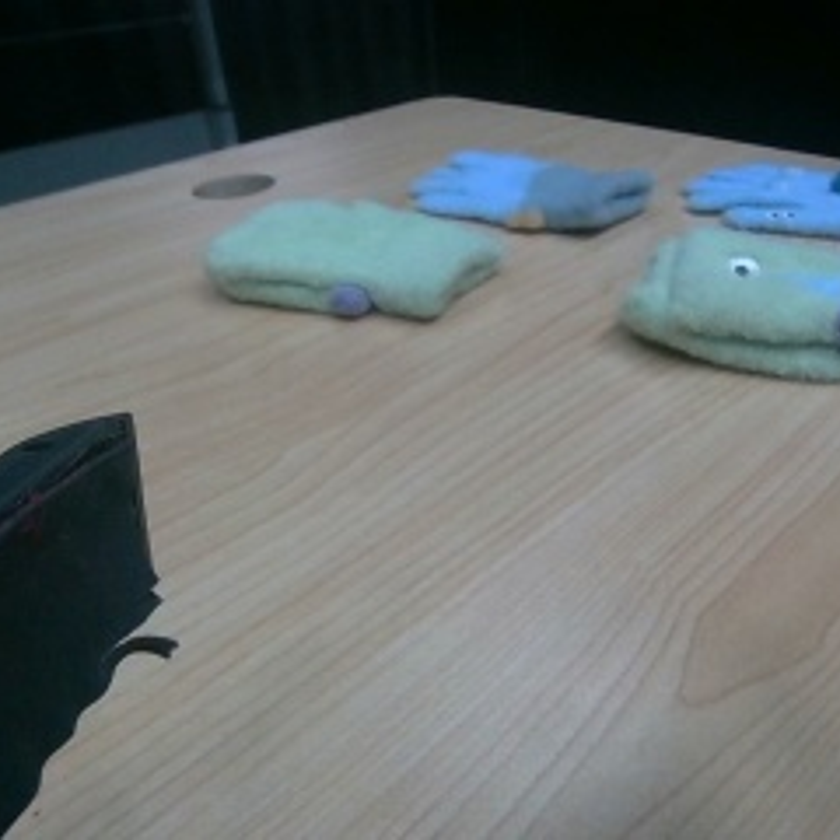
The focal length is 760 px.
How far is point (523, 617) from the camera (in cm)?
17.0
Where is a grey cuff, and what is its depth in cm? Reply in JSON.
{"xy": [589, 197], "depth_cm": 34.8}
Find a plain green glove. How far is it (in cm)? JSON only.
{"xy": [351, 260], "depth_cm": 30.4}
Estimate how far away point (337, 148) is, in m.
0.52
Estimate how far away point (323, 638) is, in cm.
16.8
